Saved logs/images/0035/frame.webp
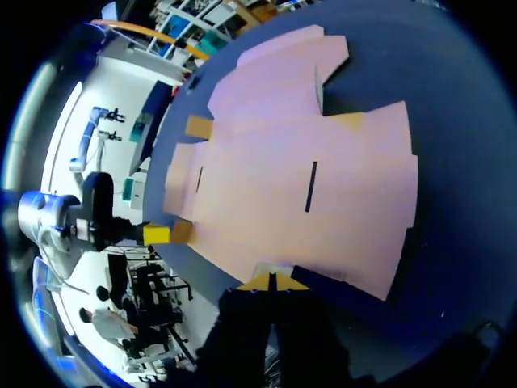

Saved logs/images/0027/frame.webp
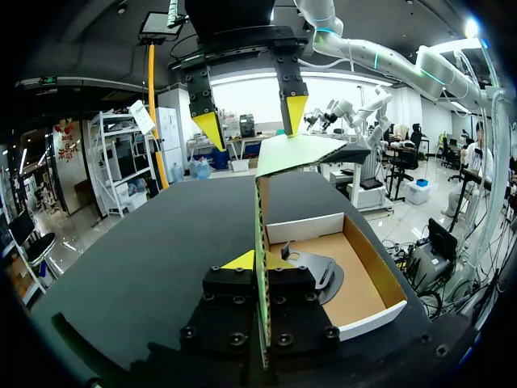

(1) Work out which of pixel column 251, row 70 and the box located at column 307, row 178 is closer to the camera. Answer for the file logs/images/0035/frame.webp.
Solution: the box located at column 307, row 178
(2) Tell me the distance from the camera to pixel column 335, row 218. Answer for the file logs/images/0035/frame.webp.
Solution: 12.3cm
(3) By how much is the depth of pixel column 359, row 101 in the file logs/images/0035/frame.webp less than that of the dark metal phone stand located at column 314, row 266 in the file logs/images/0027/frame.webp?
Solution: 6.2cm
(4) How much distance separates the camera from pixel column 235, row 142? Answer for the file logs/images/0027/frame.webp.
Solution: 436.1cm
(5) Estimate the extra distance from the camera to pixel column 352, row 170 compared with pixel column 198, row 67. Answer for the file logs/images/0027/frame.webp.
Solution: 187.7cm
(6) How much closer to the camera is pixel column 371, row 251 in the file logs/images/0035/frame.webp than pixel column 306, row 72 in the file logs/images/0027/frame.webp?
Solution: 376.5cm
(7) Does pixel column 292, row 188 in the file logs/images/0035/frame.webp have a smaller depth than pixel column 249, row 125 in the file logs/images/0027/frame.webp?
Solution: yes
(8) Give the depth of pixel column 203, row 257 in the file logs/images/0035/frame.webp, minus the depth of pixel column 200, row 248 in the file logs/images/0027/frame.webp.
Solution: -6.0cm
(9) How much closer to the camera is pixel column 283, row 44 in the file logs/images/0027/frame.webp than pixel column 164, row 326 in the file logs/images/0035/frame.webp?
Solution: 170.8cm
